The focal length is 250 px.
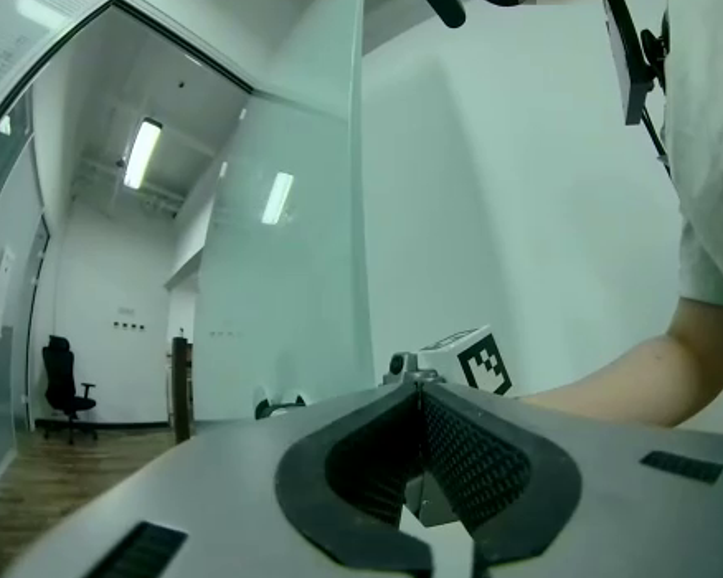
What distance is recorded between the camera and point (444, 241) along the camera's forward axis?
0.638 metres

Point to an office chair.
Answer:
(63, 380)

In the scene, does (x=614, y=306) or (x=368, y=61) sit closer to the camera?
(x=614, y=306)

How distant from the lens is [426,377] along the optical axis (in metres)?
0.185

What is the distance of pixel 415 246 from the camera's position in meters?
0.692

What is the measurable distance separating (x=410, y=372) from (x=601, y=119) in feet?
2.496

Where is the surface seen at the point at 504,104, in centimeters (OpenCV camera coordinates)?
(41.6, -57.0, 56.0)

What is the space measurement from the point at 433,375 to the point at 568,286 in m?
0.475

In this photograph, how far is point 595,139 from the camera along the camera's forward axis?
1.239 feet

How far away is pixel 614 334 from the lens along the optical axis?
357 mm

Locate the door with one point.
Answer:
[286,256]

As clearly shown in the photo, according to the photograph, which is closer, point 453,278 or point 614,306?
point 614,306

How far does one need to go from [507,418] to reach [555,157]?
697 mm

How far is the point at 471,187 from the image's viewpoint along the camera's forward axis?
1.989ft

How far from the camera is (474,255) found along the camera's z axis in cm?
58.2

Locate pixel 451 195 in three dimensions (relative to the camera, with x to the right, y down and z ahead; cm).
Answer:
(24.9, -26.6, 64.2)

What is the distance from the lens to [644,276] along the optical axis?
1.023 feet

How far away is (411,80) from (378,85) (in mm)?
184

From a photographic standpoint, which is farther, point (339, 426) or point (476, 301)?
point (476, 301)
